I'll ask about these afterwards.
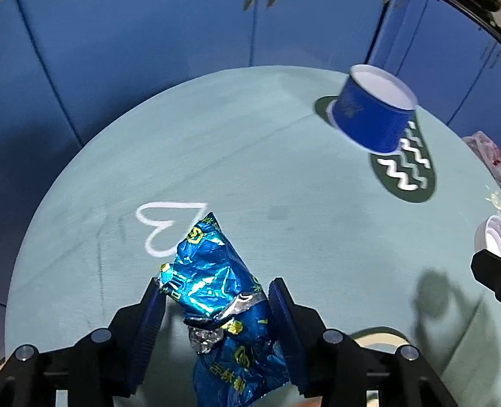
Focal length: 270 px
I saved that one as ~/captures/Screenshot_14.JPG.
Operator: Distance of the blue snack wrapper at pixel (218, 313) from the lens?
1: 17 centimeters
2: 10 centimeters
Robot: 2
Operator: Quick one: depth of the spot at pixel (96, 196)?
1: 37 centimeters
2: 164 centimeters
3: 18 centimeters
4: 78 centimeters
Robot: 3
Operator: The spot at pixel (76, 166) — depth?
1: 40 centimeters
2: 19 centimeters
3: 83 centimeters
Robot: 2
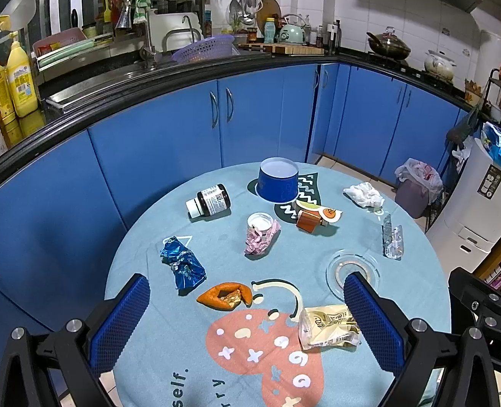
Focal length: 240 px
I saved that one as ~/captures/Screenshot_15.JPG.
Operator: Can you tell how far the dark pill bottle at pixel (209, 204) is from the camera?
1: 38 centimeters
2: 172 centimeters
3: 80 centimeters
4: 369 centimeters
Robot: 1
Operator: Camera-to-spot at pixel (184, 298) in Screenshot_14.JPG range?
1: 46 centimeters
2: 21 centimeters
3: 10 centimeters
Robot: 3
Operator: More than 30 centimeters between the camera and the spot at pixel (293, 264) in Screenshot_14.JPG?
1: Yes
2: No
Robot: 2
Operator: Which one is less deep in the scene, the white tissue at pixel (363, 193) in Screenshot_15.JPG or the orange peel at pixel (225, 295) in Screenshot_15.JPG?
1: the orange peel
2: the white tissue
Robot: 1
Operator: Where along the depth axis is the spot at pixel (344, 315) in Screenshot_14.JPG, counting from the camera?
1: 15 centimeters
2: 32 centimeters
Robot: 1
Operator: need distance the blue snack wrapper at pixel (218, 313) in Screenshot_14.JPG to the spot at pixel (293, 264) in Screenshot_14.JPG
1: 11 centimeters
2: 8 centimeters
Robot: 2
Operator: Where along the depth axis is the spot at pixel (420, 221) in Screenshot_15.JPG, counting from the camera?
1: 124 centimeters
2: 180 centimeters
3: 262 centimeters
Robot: 1
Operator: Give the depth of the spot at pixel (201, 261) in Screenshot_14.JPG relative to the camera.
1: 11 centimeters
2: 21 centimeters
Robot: 1
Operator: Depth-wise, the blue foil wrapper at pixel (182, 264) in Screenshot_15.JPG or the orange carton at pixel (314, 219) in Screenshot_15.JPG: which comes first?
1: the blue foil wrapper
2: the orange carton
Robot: 1
